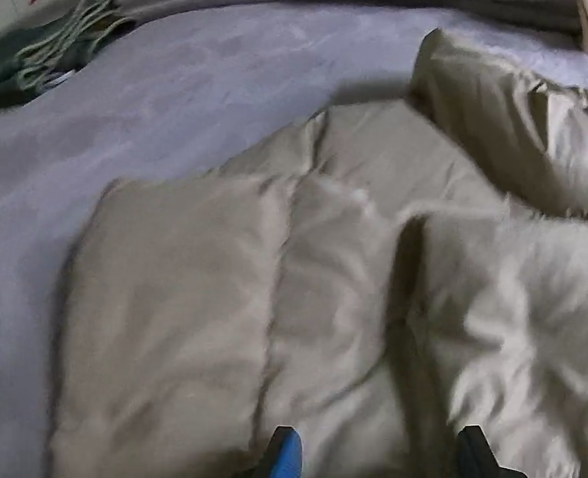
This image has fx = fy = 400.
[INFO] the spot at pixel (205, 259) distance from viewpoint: 167 mm
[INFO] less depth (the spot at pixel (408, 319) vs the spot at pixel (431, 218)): the spot at pixel (408, 319)
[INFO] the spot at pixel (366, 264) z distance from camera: 163 mm
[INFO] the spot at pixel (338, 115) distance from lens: 218 mm
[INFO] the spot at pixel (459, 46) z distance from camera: 216 mm
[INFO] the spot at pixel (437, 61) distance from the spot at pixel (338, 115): 68 mm
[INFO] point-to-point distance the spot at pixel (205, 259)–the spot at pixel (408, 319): 86 mm
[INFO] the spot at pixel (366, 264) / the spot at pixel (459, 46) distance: 159 mm
